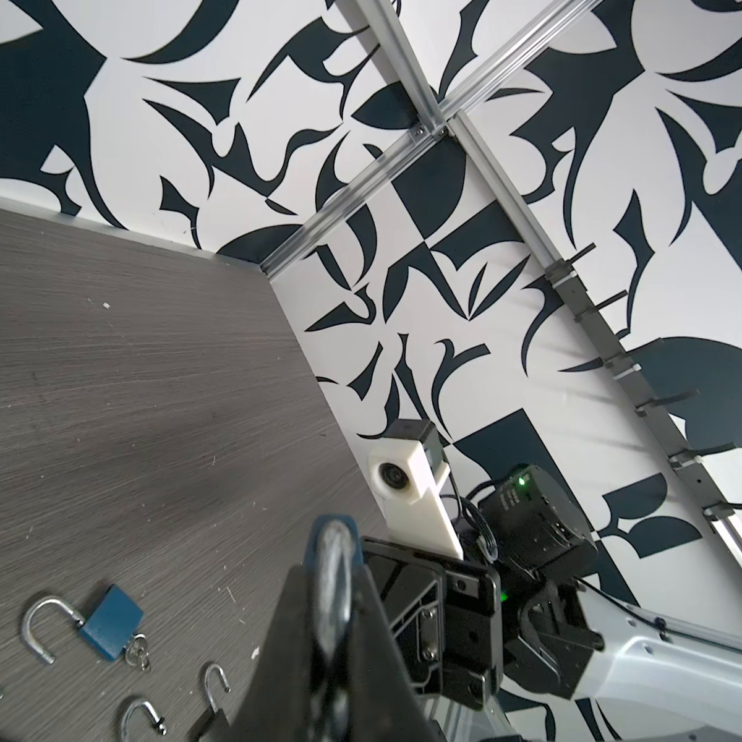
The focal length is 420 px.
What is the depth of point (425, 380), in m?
0.778
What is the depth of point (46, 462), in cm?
35.1
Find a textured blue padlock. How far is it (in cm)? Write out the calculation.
Pixel: (109, 629)
Endpoints: (94, 609), (132, 637)
Size in pixels = √((132 - 94)² + (637 - 609)²) = 47 px
Real size ≈ 3.6 cm
Distance = focal length × real size / size in pixels = 420 × 3.6 / 47 = 32.2 cm
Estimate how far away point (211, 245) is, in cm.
74.9
